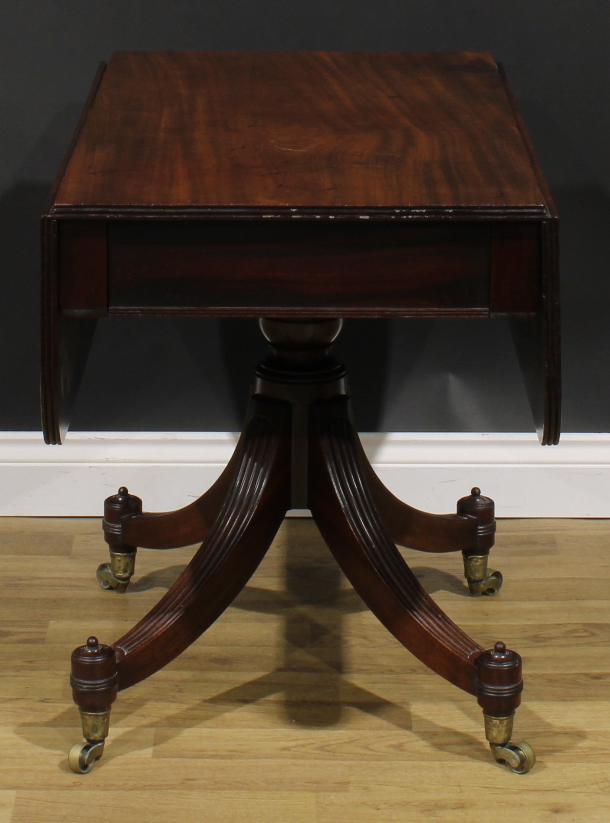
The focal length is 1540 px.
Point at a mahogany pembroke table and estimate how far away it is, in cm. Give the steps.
Location: (299, 264)
Edge pixels: (299, 52), (496, 758)
Span in the image = √((496 − 299)² + (758 − 52)²) = 733 px
Real span ≈ 74.3 cm
Distance = focal length × real span ÷ span in the image = 1540 × 74.3 ÷ 733 = 156.1 cm
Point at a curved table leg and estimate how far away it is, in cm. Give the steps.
Location: (194, 583)
Edge pixels: (72, 767), (287, 405)
Span in the image = √((287 − 72)² + (767 − 405)²) = 421 px
Real span ≈ 48.5 cm
Distance = focal length × real span ÷ span in the image = 1540 × 48.5 ÷ 421 = 177.4 cm
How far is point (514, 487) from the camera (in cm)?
226.3
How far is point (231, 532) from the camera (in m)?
1.788
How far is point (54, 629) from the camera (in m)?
1.952
